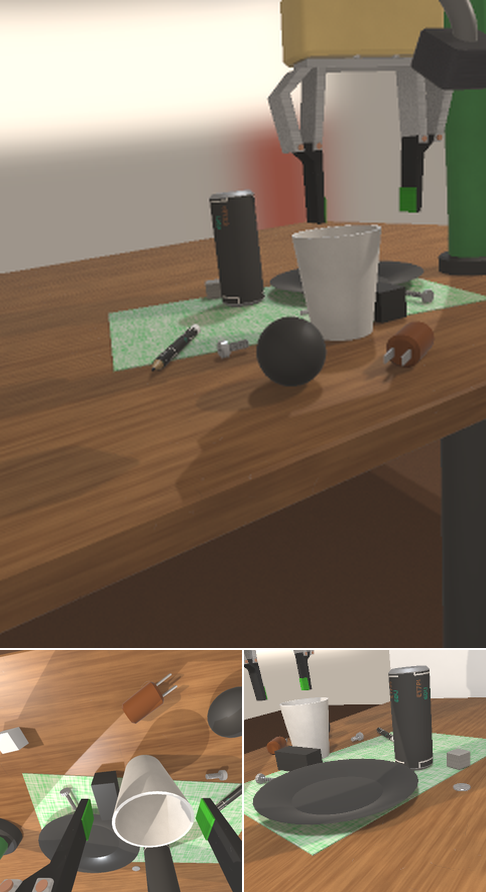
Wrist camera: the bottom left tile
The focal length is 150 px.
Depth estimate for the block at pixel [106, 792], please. around 21.2 centimeters
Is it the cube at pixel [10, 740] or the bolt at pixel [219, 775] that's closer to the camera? the cube
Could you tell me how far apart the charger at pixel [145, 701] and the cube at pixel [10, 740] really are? around 15.9 centimeters
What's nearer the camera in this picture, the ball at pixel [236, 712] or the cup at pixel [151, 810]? the ball
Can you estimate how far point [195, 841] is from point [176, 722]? around 25.7 centimeters
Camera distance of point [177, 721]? around 18.9 centimeters
